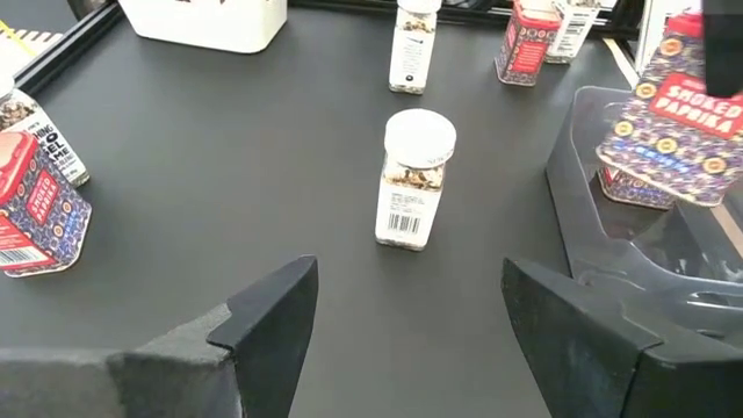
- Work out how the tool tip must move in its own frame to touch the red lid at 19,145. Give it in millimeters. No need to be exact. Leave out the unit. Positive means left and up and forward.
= [+244, +13, +148]
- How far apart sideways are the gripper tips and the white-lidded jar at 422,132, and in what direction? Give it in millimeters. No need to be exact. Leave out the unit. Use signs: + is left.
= -20
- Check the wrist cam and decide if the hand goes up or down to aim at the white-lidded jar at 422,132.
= up
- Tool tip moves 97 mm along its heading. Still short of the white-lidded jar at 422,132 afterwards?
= yep
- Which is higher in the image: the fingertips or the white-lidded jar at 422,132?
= the white-lidded jar at 422,132
